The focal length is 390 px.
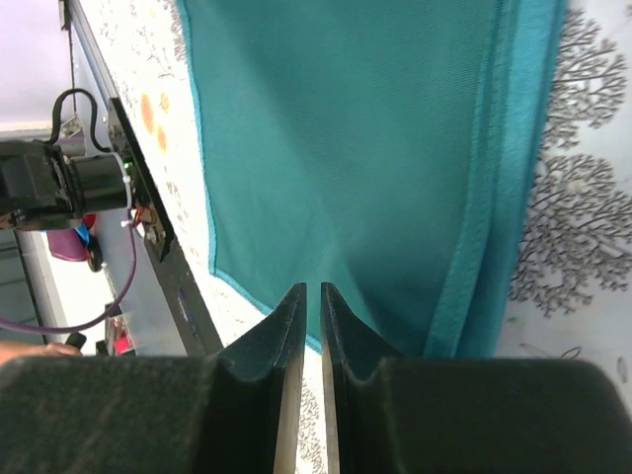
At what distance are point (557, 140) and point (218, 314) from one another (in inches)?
11.56

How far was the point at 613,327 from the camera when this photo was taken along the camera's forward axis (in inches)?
4.05

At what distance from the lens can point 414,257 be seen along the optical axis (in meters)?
0.147

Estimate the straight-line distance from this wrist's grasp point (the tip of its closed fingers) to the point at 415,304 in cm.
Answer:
4.0

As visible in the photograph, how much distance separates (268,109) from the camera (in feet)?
0.667

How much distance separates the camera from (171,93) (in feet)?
1.019

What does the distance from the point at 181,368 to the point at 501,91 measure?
108mm

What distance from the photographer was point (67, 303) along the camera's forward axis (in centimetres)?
208.5

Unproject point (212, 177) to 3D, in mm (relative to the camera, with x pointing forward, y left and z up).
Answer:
(274, 73, 45)

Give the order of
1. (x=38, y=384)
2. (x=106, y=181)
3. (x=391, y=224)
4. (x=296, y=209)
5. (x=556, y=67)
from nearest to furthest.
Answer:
(x=38, y=384) < (x=556, y=67) < (x=391, y=224) < (x=296, y=209) < (x=106, y=181)

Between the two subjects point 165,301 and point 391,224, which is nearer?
point 391,224

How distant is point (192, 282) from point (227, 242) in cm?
12.3

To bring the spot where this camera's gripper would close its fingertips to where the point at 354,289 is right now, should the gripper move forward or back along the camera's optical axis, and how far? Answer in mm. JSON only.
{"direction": "forward", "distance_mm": 32}

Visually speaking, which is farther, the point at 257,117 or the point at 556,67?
the point at 257,117

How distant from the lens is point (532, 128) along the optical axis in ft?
0.329

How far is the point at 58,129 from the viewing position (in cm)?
40.4

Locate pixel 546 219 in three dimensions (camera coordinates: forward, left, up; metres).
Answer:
(0.110, -0.066, 0.006)

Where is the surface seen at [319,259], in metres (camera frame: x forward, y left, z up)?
(0.197, -0.002, -0.009)

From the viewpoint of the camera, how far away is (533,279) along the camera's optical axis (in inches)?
4.60

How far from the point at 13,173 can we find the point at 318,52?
1.084 ft

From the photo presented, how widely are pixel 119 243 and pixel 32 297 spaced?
187.0 cm

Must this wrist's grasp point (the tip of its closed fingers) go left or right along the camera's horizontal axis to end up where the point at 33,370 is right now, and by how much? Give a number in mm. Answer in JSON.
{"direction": "left", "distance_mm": 23}

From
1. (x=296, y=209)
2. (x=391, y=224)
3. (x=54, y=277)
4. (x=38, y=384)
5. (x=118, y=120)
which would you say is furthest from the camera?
(x=54, y=277)

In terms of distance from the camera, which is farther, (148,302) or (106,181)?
(148,302)

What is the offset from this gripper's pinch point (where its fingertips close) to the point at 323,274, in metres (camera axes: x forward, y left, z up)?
(0.048, -0.005, 0.003)

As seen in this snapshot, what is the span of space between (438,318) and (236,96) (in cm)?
16.8

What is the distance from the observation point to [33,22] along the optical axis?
1.791 ft
